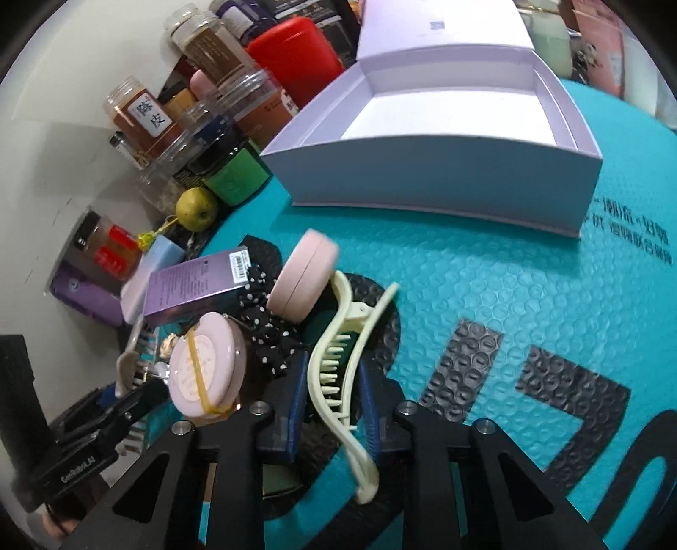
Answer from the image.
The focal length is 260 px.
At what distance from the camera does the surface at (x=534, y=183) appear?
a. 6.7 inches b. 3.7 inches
b. 3.7 inches
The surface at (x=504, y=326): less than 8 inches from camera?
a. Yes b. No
a. Yes
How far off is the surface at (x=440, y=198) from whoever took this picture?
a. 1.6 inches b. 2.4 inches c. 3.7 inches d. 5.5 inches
d. 5.5 inches
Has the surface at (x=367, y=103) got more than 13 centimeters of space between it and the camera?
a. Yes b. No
a. Yes
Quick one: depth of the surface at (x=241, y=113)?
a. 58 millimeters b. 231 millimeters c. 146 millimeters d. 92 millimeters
b. 231 millimeters
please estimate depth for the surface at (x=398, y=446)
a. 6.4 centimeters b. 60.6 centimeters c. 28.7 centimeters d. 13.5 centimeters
a. 6.4 centimeters
